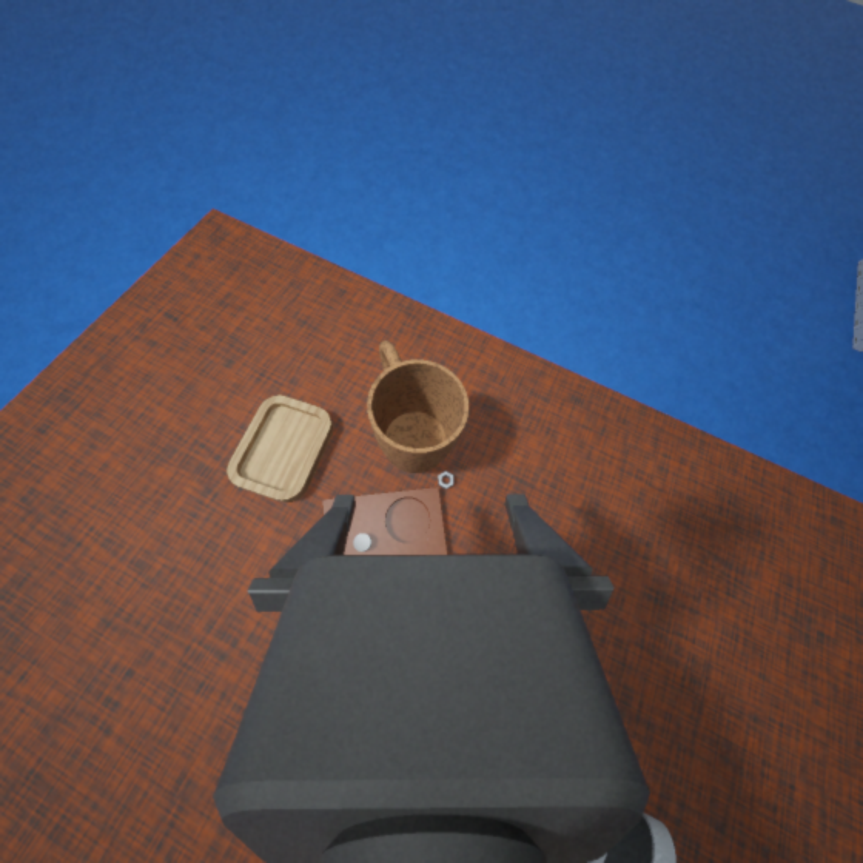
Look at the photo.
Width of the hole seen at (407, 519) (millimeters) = 38
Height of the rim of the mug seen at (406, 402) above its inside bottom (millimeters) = 80
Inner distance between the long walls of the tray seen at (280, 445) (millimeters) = 51
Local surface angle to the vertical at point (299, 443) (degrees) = 90
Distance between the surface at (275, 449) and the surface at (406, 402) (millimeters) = 122
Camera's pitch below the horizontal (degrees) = 70
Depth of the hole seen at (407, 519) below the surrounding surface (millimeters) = 8
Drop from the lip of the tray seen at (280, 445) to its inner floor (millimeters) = 8
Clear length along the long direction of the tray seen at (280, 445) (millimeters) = 72
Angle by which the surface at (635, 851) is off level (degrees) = 27
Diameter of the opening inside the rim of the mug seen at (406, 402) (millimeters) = 66
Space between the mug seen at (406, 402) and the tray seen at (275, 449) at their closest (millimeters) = 44
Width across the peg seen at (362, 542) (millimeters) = 13
